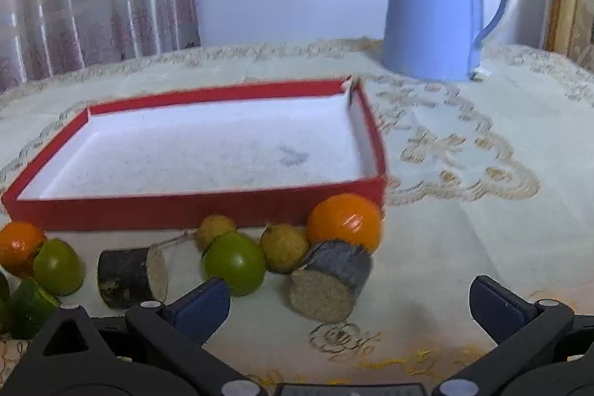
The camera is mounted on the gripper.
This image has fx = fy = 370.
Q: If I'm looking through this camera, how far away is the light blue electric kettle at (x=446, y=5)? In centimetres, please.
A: Roughly 45.0 centimetres.
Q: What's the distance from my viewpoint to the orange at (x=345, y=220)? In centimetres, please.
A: About 20.0 centimetres.
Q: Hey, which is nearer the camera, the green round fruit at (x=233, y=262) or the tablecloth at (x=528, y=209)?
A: The green round fruit is closer.
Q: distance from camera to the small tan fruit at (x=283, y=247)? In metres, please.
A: 0.203 metres, roughly.
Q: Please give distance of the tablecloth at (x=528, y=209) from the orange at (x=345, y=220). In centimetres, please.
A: It's about 15.8 centimetres.
